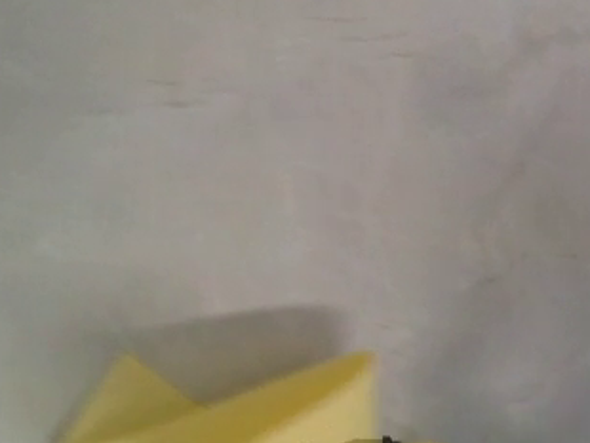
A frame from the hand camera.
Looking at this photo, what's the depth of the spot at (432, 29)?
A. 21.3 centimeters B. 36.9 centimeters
A
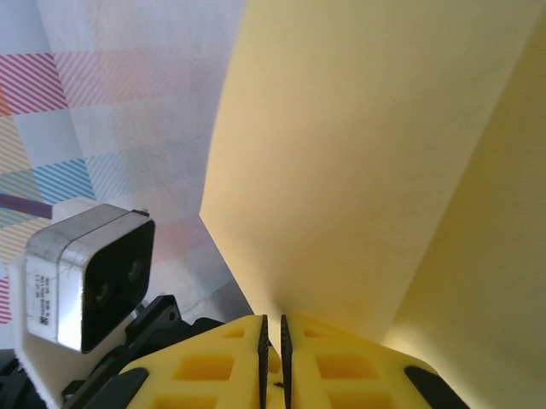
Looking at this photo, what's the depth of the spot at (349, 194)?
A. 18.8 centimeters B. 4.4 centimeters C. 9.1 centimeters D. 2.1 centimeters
C
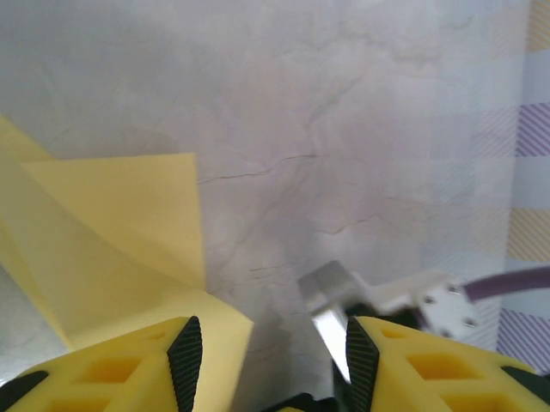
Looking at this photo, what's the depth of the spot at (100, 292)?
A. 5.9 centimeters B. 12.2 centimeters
B
